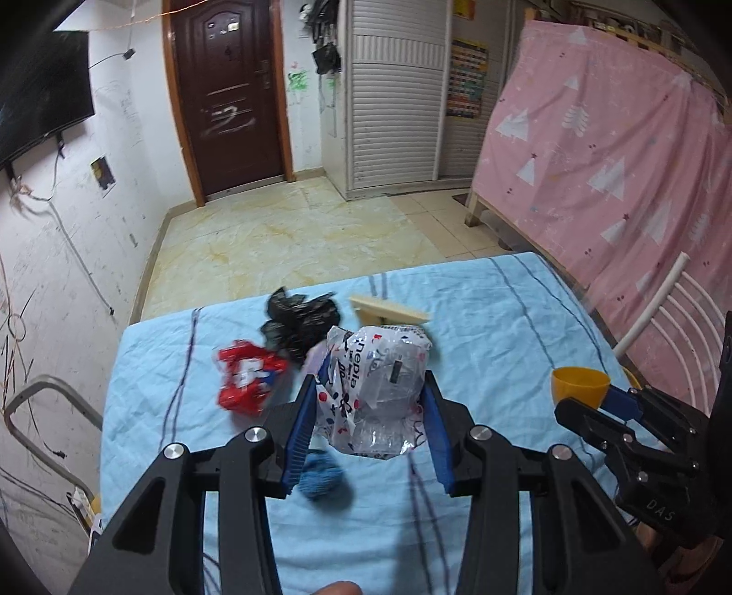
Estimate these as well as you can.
If I'm looking through this camera, how far away is pixel [223, 269]? A rough figure will do.
It's about 1.47 meters away.
In this picture, how far from the camera is pixel [474, 445]? A rough figure will do.
That's 0.07 meters.
distance from camera to pixel [464, 312]? A rough figure will do.
Approximately 0.29 meters.
Range to pixel [416, 159]? A rough figure will do.
Its depth is about 1.88 meters.
Tell me the distance from the viewpoint to pixel [473, 300]. A rough figure will do.
Estimated at 0.30 meters.
Does pixel [330, 156] lie farther from the camera than pixel [311, 521]?
yes
